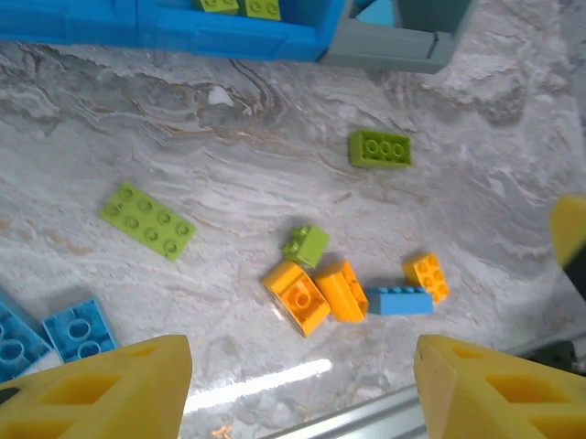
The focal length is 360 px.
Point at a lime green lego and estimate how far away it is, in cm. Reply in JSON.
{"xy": [131, 210], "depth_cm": 26.4}
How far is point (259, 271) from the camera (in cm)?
31.0
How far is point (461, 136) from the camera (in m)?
0.44
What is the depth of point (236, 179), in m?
0.31
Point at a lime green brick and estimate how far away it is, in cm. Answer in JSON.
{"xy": [306, 246], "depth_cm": 29.7}
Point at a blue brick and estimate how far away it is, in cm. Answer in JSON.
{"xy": [80, 334], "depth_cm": 23.3}
